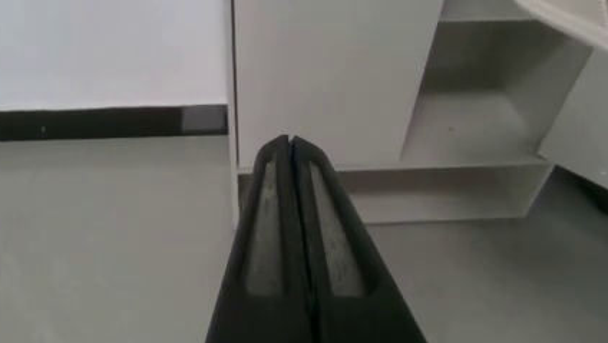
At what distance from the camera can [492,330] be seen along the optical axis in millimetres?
773

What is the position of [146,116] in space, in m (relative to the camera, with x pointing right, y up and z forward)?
(-0.340, 0.117, 0.975)

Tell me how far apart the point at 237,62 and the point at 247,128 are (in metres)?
0.11

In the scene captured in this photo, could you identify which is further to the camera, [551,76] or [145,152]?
[145,152]

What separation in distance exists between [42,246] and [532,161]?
86.0cm

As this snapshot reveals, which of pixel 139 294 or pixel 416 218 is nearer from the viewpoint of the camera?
pixel 139 294

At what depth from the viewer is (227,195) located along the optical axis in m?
0.91

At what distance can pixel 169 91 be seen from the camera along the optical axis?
95.4 cm

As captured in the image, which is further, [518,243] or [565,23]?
[518,243]

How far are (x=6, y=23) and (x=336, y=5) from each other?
629mm

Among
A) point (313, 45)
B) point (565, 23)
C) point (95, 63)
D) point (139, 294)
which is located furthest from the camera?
point (95, 63)

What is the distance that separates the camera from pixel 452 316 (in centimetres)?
78.4

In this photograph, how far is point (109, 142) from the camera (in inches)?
38.48

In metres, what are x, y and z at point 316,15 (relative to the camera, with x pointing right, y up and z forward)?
(0.012, 0.196, 0.594)

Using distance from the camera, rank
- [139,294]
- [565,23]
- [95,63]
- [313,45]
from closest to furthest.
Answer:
1. [565,23]
2. [313,45]
3. [139,294]
4. [95,63]

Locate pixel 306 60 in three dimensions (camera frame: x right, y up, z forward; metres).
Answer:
(-0.001, 0.148, 0.635)

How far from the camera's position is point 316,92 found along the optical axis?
67.2 centimetres

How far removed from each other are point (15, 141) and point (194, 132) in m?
0.39

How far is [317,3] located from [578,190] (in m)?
0.74

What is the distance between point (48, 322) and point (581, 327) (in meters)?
0.85

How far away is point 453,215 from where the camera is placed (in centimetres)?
92.2

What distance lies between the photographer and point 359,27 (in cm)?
61.8

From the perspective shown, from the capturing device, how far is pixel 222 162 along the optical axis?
97.2 cm
